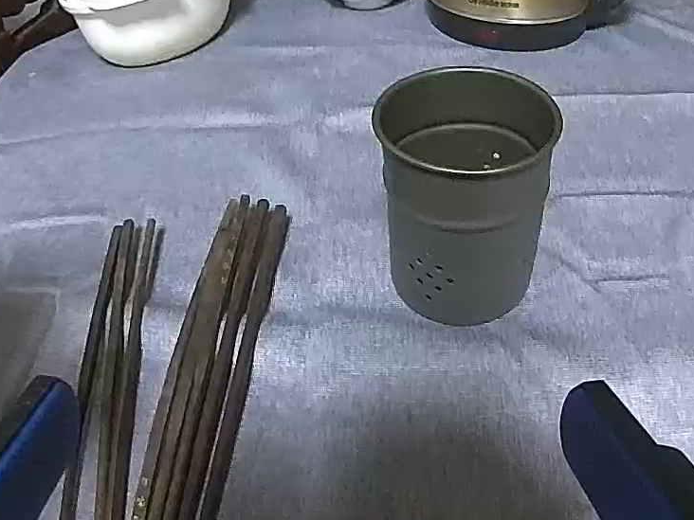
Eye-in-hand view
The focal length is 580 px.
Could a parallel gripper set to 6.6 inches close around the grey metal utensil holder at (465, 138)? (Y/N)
Y
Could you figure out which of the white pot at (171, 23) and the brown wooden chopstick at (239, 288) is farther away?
the white pot
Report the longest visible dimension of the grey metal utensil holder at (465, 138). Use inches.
4.8 inches
